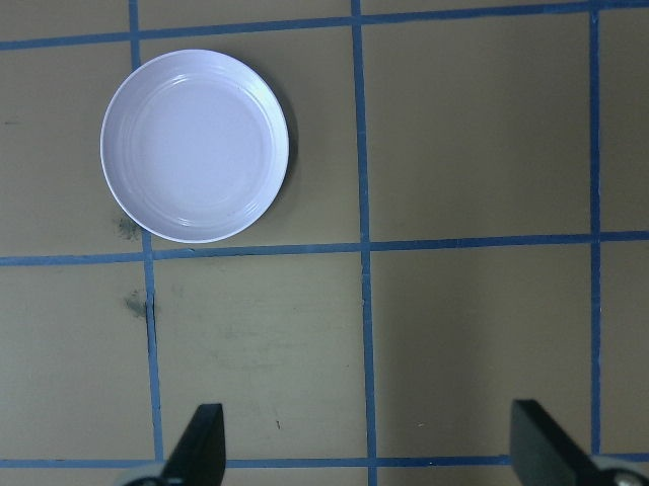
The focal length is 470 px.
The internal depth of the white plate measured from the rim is 0.9 inches.
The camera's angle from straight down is 5°.
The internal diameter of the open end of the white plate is 7.3 inches.
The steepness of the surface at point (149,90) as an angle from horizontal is 38°.
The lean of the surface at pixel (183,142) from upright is 88°.
